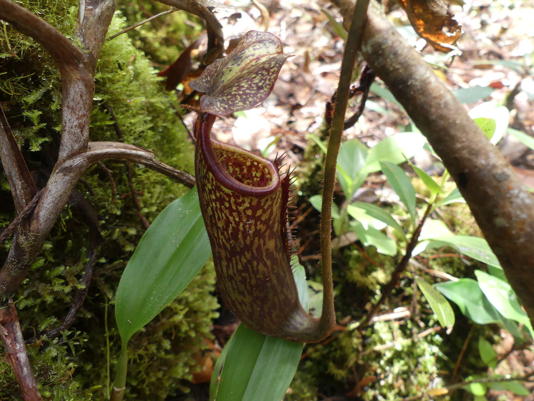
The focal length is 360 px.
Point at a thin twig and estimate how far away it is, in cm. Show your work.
Position in the image: (396, 270)
Endpoints: (360, 330), (432, 204)
Size in the image = sqrt((432 - 360)**2 + (330 - 204)**2) = 145 px
Physical size ~ 12.9 cm
Depth = focal length * physical size / size in the image = 360 * 12.9 / 145 = 32.0 cm
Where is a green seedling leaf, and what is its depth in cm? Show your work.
Position in the image: (162, 264)
Endpoints: (121, 339), (196, 188)
Size in the image = sqrt((196 - 121)**2 + (339 - 188)**2) = 169 px
Physical size ~ 10.2 cm
Depth = focal length * physical size / size in the image = 360 * 10.2 / 169 = 21.7 cm
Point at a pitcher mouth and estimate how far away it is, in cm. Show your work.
Position in the image: (224, 172)
Endpoints: (197, 133), (272, 193)
Size in the image = sqrt((272 - 197)**2 + (193 - 133)**2) = 96 px
Physical size ~ 5.1 cm
Depth = focal length * physical size / size in the image = 360 * 5.1 / 96 = 19.1 cm
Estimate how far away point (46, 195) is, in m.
0.19
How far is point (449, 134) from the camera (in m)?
0.14
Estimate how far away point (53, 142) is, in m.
0.23
